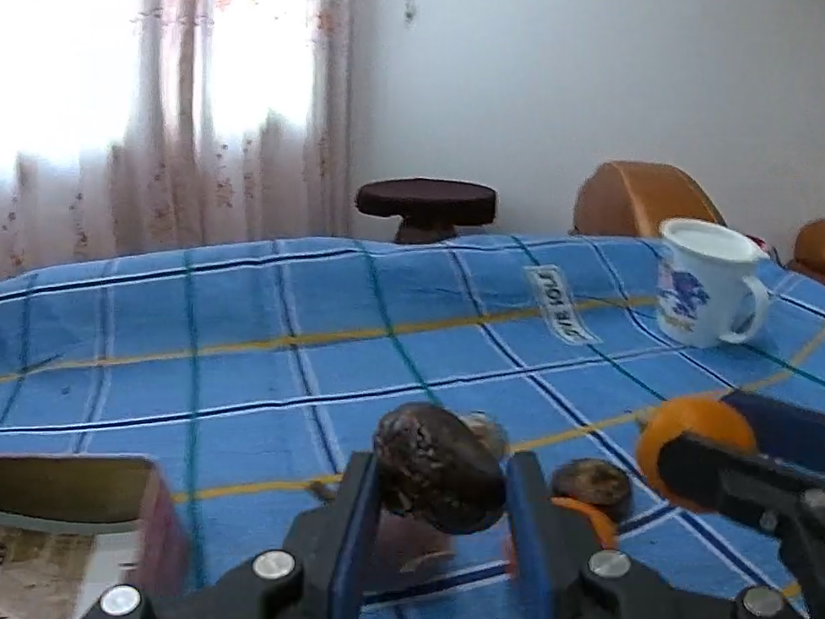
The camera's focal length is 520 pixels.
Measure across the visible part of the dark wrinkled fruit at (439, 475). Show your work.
Real span ≈ 3.2 cm
Opposite edges: (428, 404), (449, 533)
Apparent span = √((449 - 428)² + (533 - 404)²) = 131 px
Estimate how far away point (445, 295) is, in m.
0.436
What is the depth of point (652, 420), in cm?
14.5
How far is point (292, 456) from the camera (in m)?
0.275
